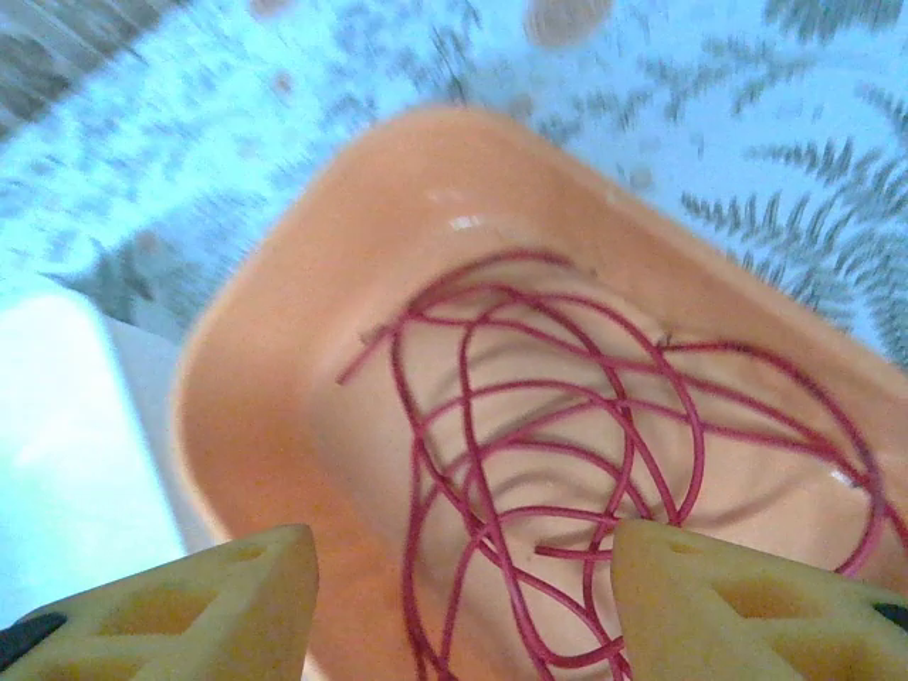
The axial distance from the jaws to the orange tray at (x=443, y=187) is 155 mm.
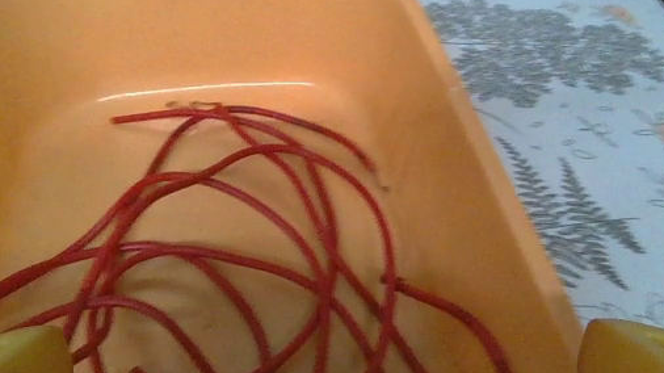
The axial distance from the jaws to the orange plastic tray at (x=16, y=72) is 121 mm.
